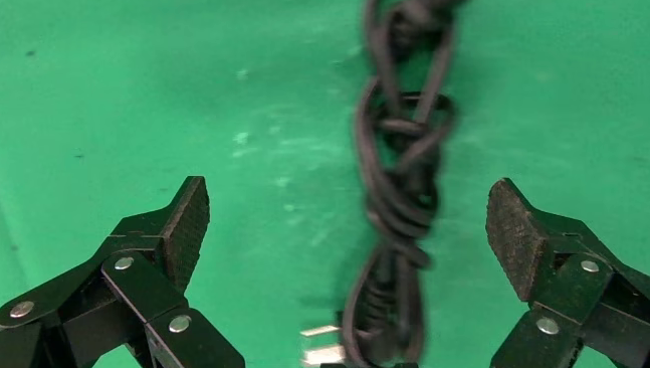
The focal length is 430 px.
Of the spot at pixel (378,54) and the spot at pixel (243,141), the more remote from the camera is the spot at pixel (243,141).
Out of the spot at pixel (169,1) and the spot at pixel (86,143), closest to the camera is the spot at pixel (169,1).
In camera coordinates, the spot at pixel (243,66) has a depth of eight inches.
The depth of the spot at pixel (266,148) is nine inches.
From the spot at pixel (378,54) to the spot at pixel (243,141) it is three inches.
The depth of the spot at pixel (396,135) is eight inches.
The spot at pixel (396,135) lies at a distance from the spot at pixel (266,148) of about three inches.
